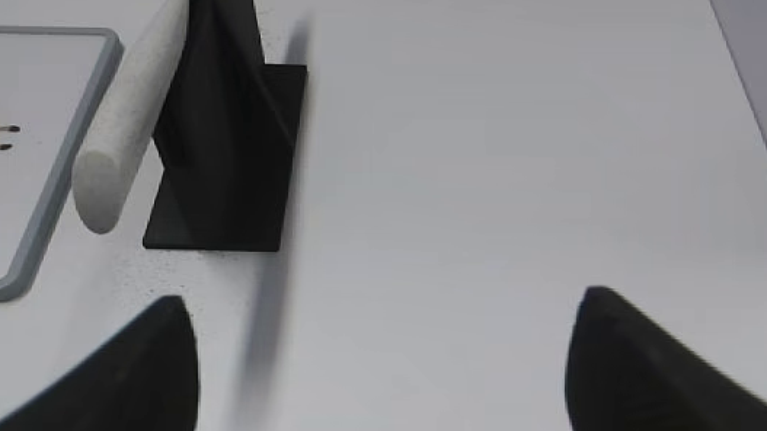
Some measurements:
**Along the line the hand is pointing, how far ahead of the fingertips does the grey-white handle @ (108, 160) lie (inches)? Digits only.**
5.7

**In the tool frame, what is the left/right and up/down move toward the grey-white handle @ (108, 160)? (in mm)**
98 to the left, 21 down

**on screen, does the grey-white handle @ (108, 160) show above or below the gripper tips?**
above

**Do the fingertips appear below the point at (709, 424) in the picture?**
no

